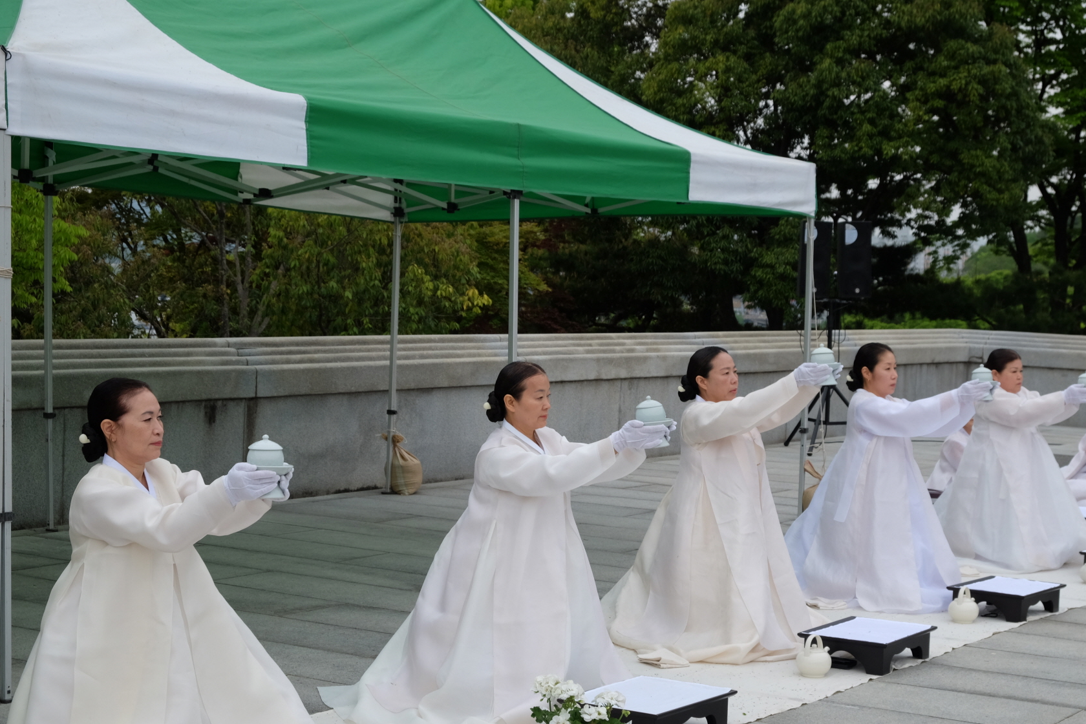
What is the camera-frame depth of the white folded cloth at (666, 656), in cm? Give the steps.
Edge pixels: (638, 658), (685, 658)
Real span across the line of sight ≈ 20.5 cm
Apparent span = 685 − 638 = 47 px
Focal length ≈ 1320 px
Distance = focal length × real span / apparent span = 1320 × 20.5 / 47 = 575.7 cm
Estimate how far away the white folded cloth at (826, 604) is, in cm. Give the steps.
Edge pixels: (805, 601), (847, 606)
Real span across the line of sight ≈ 22.8 cm
Apparent span = √((847 − 805)² + (606 − 601)²) = 42 px
Distance = focal length × real span / apparent span = 1320 × 22.8 / 42 = 716.6 cm
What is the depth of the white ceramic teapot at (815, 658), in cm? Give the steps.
Edge pixels: (813, 633), (813, 677)
Real span across the line of sight ≈ 18.8 cm
Apparent span = 677 − 633 = 44 px
Distance = focal length × real span / apparent span = 1320 × 18.8 / 44 = 564.0 cm
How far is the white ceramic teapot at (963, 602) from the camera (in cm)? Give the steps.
Edge pixels: (963, 586), (963, 623)
Real span across the line of sight ≈ 19.1 cm
Apparent span = 623 − 586 = 37 px
Distance = focal length × real span / apparent span = 1320 × 19.1 / 37 = 681.4 cm
